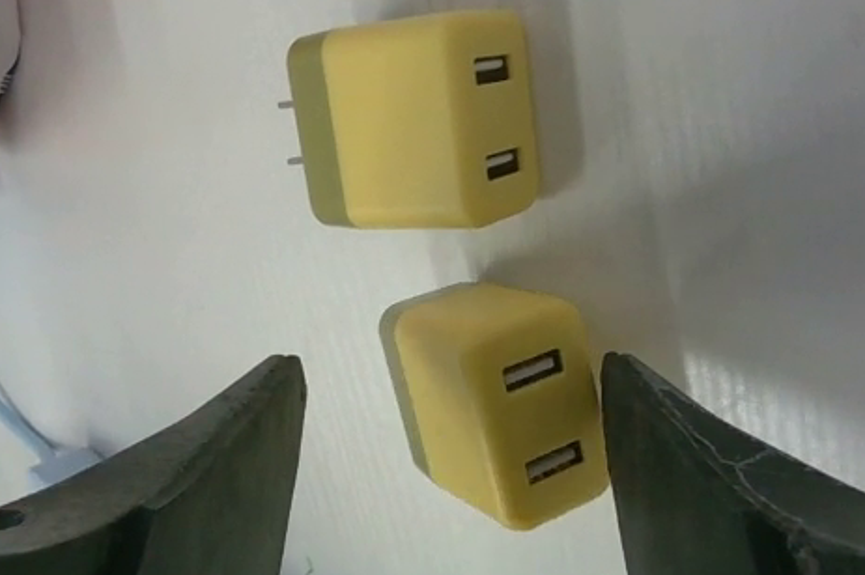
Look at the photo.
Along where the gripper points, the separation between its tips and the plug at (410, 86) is 3.8 centimeters.
